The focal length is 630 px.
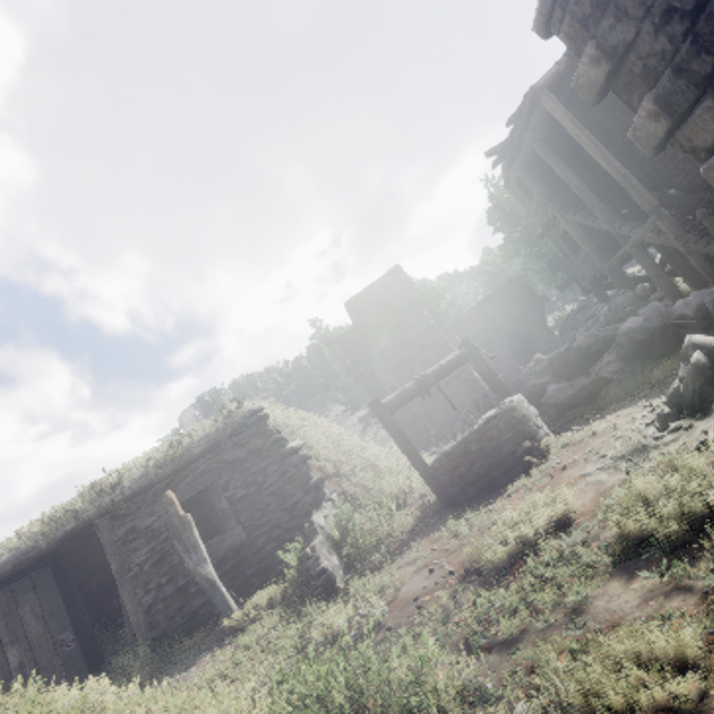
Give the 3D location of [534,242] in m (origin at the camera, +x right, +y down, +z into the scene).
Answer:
(11.63, -7.63, 40.21)

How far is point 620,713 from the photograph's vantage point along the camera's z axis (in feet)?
11.5

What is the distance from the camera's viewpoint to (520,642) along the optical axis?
4836 mm

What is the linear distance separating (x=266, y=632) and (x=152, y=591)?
4223 millimetres

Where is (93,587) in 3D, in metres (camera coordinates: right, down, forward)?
(-7.34, 6.26, 18.90)

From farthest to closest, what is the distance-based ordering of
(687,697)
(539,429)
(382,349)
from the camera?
(382,349)
(539,429)
(687,697)

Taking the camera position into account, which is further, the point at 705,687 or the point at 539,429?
the point at 539,429

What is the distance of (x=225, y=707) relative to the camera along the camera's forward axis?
15.8ft

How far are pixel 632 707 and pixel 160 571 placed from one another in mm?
9835

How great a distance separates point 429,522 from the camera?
29.4 feet

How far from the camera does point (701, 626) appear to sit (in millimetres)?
3632

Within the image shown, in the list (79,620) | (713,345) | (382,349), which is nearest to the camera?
(713,345)

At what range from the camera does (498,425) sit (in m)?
9.19

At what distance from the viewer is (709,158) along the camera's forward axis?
227 inches

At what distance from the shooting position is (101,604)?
63.8 feet

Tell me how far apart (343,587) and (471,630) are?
350 cm

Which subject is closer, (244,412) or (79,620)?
(244,412)

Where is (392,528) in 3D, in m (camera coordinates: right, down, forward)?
(0.54, 2.45, 9.72)

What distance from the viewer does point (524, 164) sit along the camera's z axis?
73.8 ft

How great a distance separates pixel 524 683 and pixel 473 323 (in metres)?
33.6

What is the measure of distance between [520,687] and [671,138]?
5100 millimetres

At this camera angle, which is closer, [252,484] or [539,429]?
[539,429]

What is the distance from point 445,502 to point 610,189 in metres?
17.3
